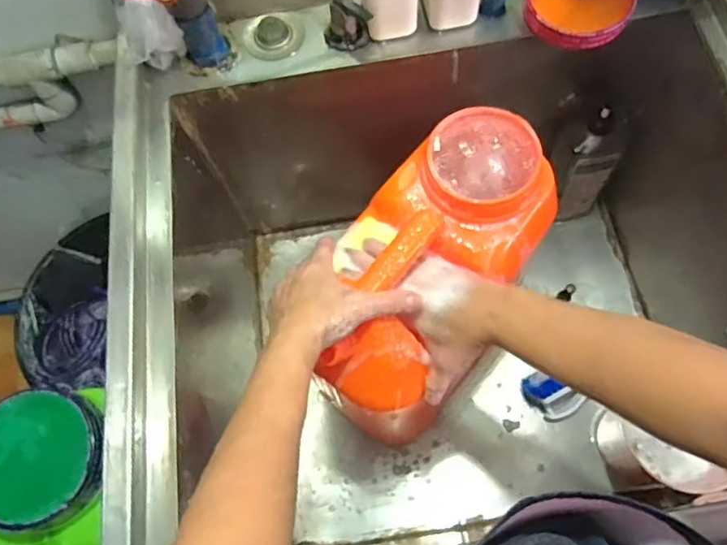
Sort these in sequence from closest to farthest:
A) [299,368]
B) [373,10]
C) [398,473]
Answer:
1. [299,368]
2. [373,10]
3. [398,473]

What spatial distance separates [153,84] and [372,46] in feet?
0.862

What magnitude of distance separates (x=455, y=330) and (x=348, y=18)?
0.379 metres

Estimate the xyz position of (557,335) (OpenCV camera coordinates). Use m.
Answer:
(0.153, 0.050, 0.453)

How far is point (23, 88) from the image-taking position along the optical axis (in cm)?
83.6

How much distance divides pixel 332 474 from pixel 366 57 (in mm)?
593

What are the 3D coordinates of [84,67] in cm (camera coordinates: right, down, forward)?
(-38.7, -28.5, 80.8)

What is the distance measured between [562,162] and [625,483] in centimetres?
47.2

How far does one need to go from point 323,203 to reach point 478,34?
465 millimetres

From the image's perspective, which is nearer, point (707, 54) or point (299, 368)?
point (299, 368)

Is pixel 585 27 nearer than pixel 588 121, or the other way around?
pixel 585 27

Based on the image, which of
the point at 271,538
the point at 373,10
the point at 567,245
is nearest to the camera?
the point at 271,538

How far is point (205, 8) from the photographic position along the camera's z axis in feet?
2.096

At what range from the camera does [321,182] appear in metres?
1.058

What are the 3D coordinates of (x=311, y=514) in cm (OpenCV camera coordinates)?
(-7.5, 35.4, 85.5)

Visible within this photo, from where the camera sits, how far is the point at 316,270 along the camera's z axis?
0.520m

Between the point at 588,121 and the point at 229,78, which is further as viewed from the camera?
the point at 588,121

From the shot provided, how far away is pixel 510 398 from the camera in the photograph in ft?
2.885

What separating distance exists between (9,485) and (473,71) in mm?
825

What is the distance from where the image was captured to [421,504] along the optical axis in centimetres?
85.1

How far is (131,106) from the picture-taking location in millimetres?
633

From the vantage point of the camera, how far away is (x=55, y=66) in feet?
2.625

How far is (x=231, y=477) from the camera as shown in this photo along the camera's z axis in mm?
372
